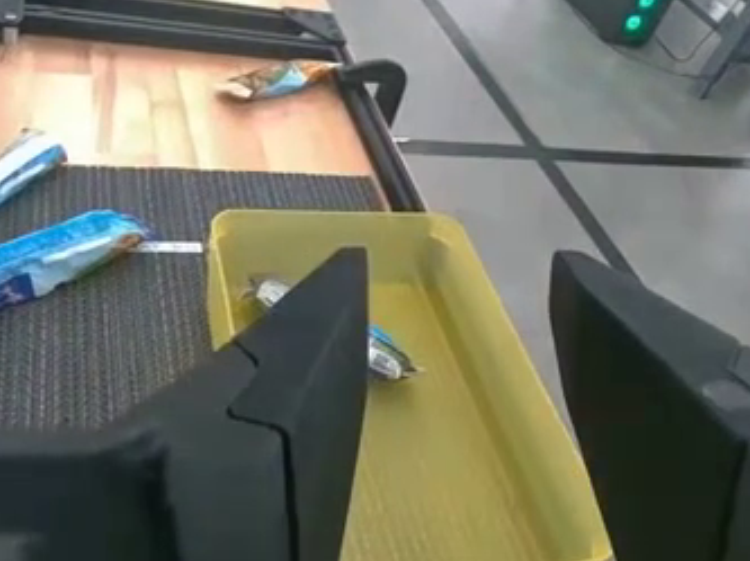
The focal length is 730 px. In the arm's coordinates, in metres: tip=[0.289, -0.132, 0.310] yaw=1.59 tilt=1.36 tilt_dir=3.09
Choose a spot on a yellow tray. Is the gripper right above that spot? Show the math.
Yellow tray: at (474, 508)
Where the gripper would land: below the image
Gap right in the image ~ 0.140 m
Gap up in the image ~ 0.173 m
Image right, in the arm's axes = (cos(yaw), sin(yaw)) = (cos(1.59), sin(1.59)) = (-0.019, 1.000)
Image up, in the arm's axes = (-sin(yaw), cos(yaw)) = (-1.000, -0.019)
Move = gap right * image right + gap up * image up = 0.140 * (-0.019, 1.000) + 0.173 * (-1.000, -0.019) = (-0.176, 0.137) m
New position = tip + move = (0.289, -0.132) + (-0.176, 0.137) = (0.113, 0.005) m
Distance to move = sqrt((-0.176)**2 + 0.137**2) = 0.223 m
Lined up (within 0.02 m)? 0.223 >= 0.02, so no
